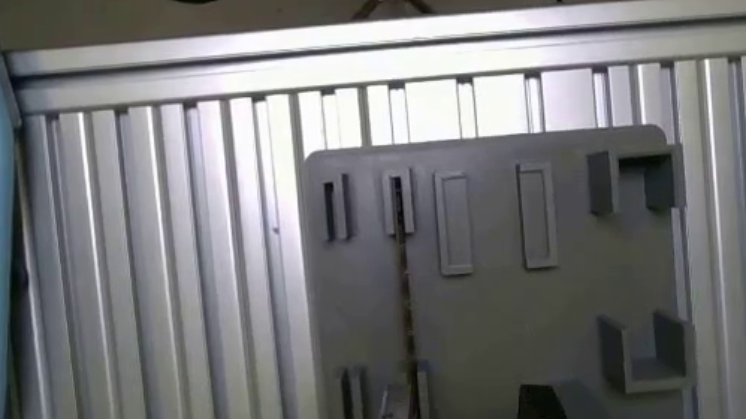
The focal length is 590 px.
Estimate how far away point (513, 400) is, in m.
0.339
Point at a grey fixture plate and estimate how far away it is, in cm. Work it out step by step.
Pixel: (541, 232)
Endpoints: (316, 338), (677, 308)
Span in pixels = sqrt((677 - 316)**2 + (338 - 308)**2) = 362 px
Real span ~ 20.8 cm
Depth = focal length * real span / span in pixels = 590 * 20.8 / 362 = 33.9 cm
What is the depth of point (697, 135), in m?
0.342
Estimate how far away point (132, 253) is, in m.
0.340
